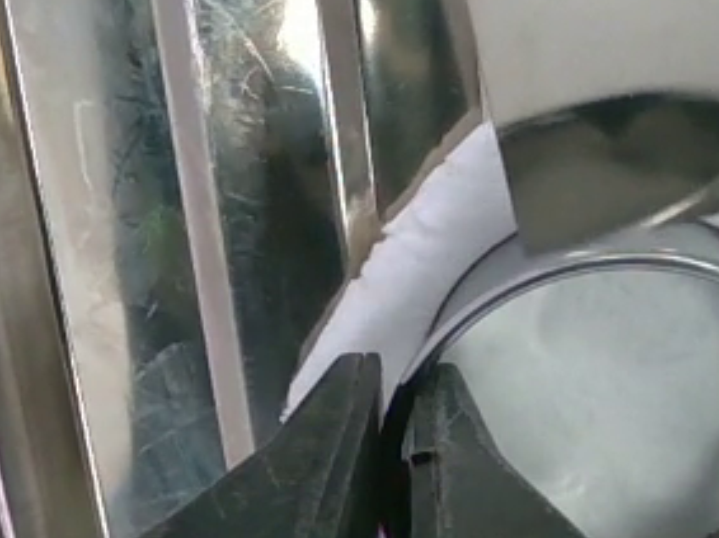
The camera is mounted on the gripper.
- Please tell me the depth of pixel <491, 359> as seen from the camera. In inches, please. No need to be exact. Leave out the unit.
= 6
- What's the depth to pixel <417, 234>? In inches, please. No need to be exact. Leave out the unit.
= 6
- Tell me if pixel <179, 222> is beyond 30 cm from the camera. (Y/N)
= N
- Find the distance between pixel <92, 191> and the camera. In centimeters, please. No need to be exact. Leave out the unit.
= 16
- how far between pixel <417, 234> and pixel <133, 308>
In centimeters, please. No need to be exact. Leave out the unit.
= 5
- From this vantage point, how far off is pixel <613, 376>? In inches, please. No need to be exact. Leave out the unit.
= 6
